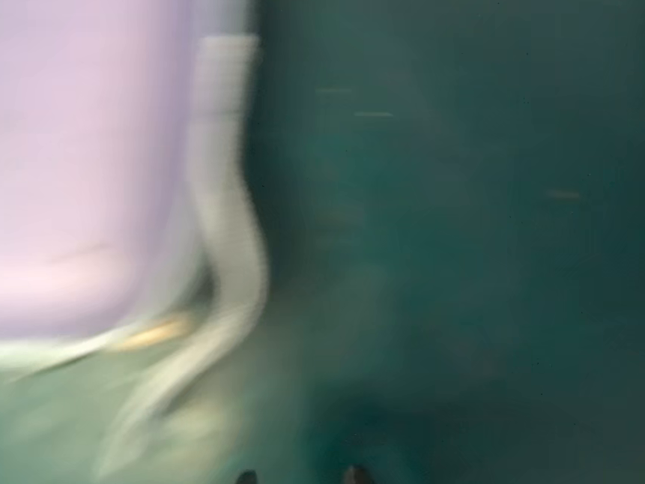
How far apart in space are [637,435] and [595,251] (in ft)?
0.130

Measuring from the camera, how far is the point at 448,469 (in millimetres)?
120

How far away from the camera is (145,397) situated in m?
0.120

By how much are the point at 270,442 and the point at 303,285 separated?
3.5cm

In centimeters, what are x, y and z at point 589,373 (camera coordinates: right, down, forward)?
(6.1, 2.8, 12.1)

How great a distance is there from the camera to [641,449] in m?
0.121

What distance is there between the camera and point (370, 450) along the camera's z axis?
4.72 inches

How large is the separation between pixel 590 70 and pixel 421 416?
8.6 centimetres

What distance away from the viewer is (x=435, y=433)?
120mm

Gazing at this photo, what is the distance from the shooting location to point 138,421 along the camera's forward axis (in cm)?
12.0

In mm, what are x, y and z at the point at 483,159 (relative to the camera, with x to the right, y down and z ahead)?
(38, -19, 123)

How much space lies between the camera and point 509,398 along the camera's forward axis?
4.76 inches

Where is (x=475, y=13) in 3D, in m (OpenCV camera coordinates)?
(0.037, -0.052, 0.124)

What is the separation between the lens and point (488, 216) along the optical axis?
0.122 meters

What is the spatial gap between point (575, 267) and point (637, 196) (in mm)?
21

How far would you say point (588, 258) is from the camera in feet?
0.401

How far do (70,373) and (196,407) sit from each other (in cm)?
3.2

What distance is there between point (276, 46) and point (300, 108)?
15 mm
